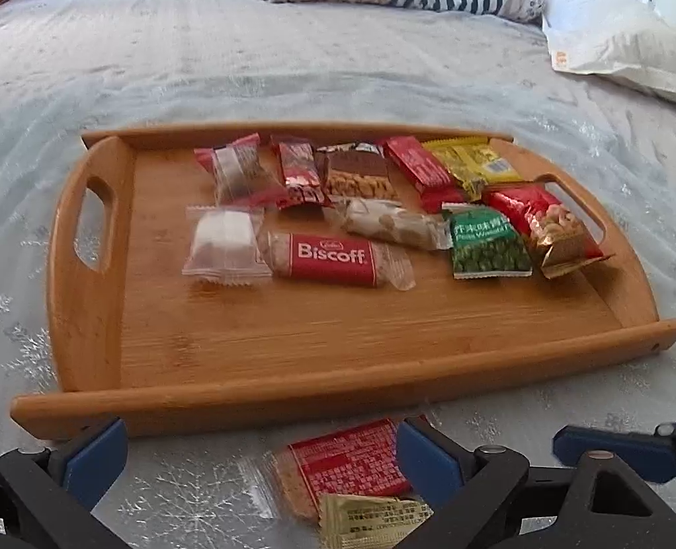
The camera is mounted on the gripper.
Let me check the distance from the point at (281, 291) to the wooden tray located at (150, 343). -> ~7.6 cm
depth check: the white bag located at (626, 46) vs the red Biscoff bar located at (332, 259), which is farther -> The white bag, it's more distant.
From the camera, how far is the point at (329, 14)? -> Somewhere near 92.8 cm.
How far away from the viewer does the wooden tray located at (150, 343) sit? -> Depth: 22.3 cm.
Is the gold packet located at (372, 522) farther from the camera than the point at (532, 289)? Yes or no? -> No
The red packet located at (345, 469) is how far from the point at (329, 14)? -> Close to 96.3 cm.
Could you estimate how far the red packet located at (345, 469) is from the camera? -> It's 18.9 cm away.
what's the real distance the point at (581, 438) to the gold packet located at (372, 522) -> It comes to 9.5 cm.
